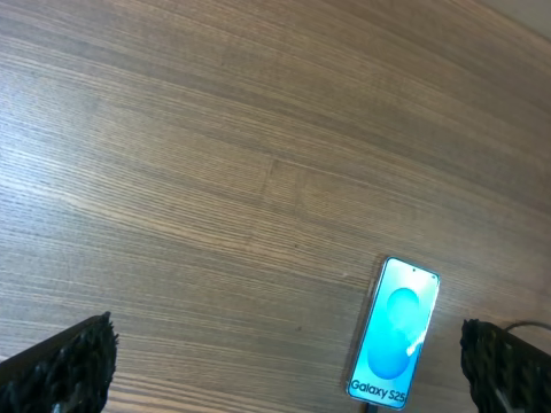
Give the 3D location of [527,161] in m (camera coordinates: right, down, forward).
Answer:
(0.321, -0.058, 0.454)

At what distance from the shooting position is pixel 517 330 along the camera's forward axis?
1.398 ft

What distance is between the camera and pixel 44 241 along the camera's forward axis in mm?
316

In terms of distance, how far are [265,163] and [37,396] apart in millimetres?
311

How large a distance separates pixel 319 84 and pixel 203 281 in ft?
0.765

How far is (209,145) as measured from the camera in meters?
0.358

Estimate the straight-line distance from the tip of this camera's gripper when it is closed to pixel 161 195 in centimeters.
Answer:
27.3

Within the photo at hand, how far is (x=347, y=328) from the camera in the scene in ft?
1.225

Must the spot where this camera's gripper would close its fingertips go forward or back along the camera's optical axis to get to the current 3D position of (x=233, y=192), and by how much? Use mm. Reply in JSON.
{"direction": "forward", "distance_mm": 264}

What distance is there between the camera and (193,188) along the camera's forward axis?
35.0 centimetres

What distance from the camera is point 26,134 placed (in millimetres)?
321

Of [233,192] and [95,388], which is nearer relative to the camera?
[95,388]

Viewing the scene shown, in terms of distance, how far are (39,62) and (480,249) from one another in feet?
1.595

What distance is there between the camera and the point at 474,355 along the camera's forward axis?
3.62 inches

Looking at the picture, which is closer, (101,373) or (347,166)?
(101,373)

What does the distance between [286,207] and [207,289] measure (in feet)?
0.356

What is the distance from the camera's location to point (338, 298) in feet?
1.227

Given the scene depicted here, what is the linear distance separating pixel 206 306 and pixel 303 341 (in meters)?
0.101

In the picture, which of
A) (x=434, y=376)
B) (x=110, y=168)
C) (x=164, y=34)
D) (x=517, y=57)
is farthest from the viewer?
(x=517, y=57)

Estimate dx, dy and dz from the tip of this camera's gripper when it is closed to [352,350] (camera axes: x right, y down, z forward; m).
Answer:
(0.075, 0.112, 0.278)

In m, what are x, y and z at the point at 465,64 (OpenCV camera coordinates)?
(0.234, -0.174, 0.443)

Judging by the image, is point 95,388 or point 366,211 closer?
point 95,388

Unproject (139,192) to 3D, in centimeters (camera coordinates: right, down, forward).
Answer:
(-12.1, -1.3, 33.8)

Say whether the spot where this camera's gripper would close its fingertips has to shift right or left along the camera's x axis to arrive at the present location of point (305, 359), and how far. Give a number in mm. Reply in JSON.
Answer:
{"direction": "right", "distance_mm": 26}

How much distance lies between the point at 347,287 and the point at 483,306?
17.6 centimetres

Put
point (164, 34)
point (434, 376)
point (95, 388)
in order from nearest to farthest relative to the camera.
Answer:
point (95, 388) < point (164, 34) < point (434, 376)

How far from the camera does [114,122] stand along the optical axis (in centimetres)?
33.9
